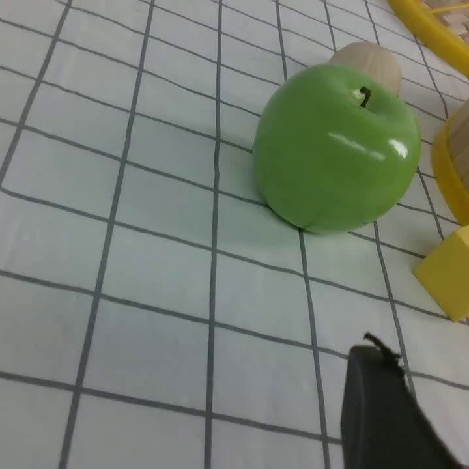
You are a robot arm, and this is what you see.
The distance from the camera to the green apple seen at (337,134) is 25.9 cm.
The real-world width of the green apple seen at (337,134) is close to 7.7 cm.
